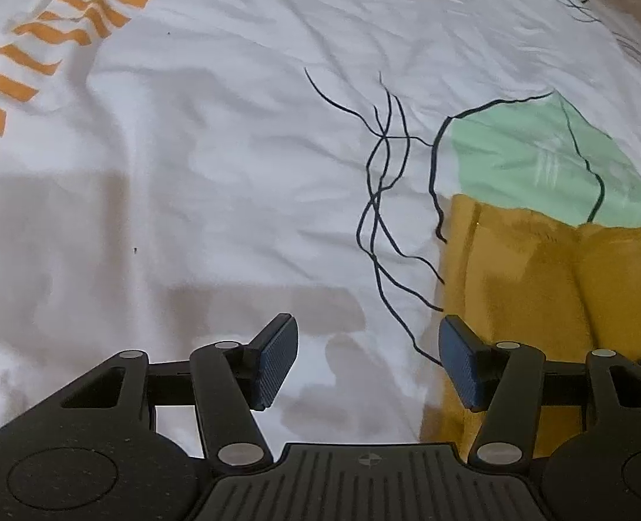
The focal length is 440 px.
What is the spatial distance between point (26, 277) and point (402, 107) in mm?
264

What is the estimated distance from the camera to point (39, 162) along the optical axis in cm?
20.3

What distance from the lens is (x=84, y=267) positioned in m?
0.188

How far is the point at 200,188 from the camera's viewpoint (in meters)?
0.221

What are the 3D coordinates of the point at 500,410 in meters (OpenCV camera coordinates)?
(0.032, 0.028, 0.071)

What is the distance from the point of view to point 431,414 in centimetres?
19.2

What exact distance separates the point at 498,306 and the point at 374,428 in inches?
3.61

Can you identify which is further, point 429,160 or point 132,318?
point 429,160

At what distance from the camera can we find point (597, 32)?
1.397 feet

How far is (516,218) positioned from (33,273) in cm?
27.2

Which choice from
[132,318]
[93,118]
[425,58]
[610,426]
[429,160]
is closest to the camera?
[610,426]

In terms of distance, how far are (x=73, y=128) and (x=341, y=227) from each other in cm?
16.5

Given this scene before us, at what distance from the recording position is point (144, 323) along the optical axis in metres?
0.183

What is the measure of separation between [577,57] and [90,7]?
0.493 metres

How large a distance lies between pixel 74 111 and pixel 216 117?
0.089m

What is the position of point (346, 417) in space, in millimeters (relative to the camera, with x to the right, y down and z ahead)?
(10, 69, 184)

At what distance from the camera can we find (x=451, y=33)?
0.354 meters

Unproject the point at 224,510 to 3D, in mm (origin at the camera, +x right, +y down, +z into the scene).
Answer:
(-14, 35, 53)

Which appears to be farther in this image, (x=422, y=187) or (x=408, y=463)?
(x=422, y=187)

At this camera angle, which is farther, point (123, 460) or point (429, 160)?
point (429, 160)

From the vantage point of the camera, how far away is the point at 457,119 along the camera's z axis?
30.2cm

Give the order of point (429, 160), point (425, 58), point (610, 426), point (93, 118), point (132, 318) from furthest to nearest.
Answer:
point (425, 58)
point (429, 160)
point (93, 118)
point (132, 318)
point (610, 426)

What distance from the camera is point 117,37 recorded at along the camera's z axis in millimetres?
270
